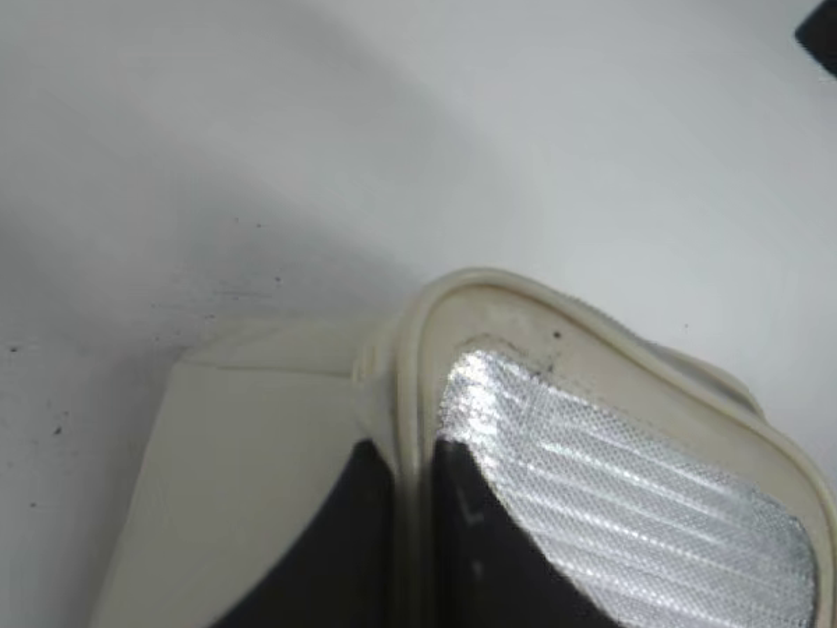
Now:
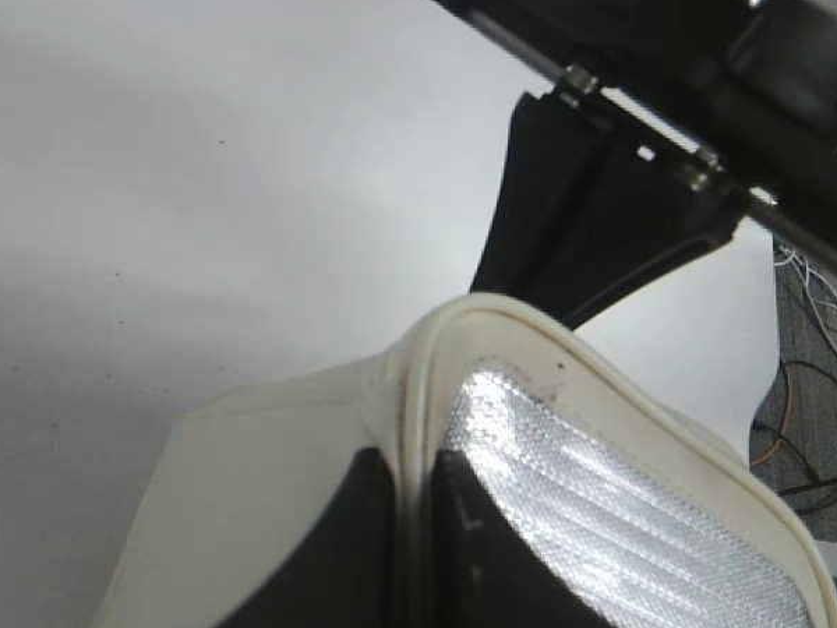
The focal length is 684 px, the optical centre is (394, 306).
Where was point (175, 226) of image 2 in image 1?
[408, 121]
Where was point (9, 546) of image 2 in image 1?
[213, 340]
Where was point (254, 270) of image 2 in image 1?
[461, 182]
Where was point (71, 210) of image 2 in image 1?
[330, 77]
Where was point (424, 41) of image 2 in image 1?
[668, 22]
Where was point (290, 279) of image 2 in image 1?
[489, 202]
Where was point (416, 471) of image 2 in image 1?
moved
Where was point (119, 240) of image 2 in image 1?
[360, 117]
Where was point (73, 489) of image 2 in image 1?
[273, 313]
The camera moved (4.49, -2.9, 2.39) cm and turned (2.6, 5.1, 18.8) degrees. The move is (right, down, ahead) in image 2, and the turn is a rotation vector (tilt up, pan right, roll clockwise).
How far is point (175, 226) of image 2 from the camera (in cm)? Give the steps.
In image 1: (408, 121)
Lens distortion: small
Corrected for the turn = (408, 121) rotated by (-2.6, -5.1, -18.8) degrees = (293, 168)
Shift in x = 293 - 175 = 118 px
Pixels from centre = 293 - 394 = -101 px
Depth = (focal length * move right - pixels from centre * move ahead) / shift = (684 * 4.49 - (-101) * 2.39) / 118 = (3071.16 - (-241.39)) / 118 = 3312.55 / 118 = 28.1 cm
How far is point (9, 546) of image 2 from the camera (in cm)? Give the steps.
In image 1: (213, 340)
Lens distortion: small
Corrected for the turn = (213, 340) rotated by (-2.6, -5.1, -18.8) degrees = (173, 441)
Shift in x = 173 - 9 = 164 px
Pixels from centre = 173 - 394 = -221 px
Depth = (focal length * move right - pixels from centre * move ahead) / shift = (684 * 4.49 - (-221) * 2.39) / 164 = (3071.16 - (-528.19)) / 164 = 3599.35 / 164 = 21.9 cm
